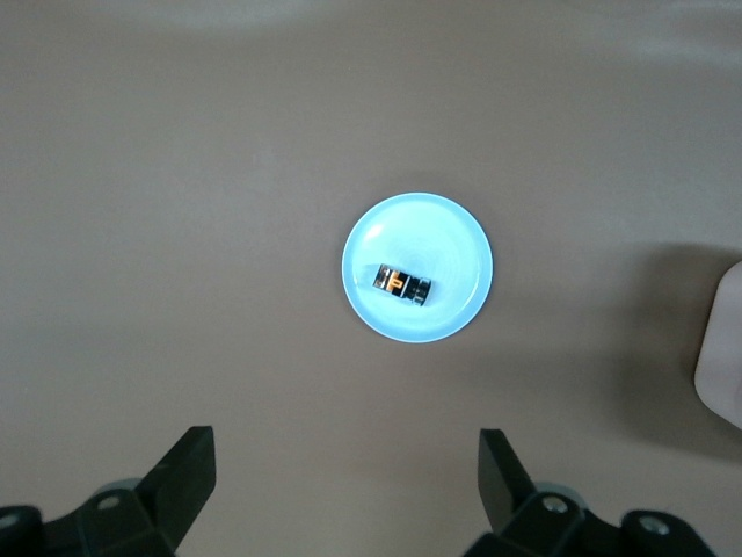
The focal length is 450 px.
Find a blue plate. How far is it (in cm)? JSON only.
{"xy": [421, 234], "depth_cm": 57.1}
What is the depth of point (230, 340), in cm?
60.6
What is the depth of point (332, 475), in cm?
60.7
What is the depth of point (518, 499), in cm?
11.3
